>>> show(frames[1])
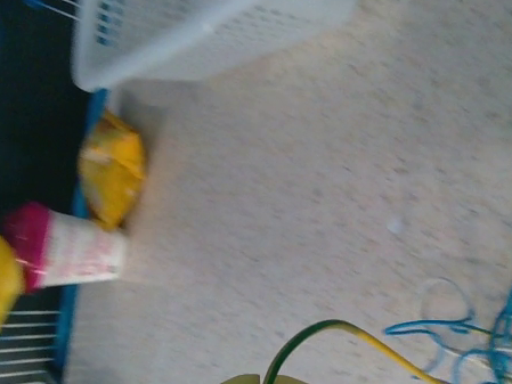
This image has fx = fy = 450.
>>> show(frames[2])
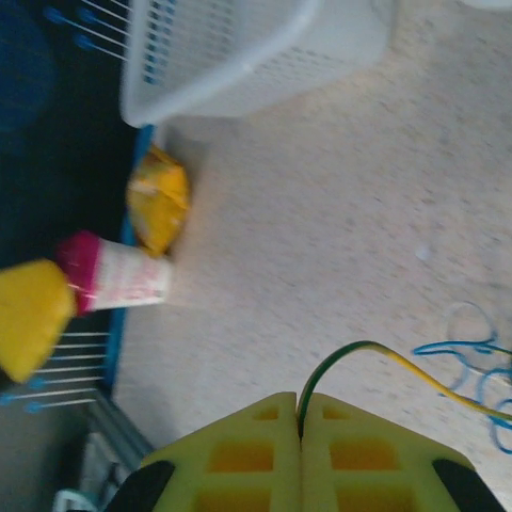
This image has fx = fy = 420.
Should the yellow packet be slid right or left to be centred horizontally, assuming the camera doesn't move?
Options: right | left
right
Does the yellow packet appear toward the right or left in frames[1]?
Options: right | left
left
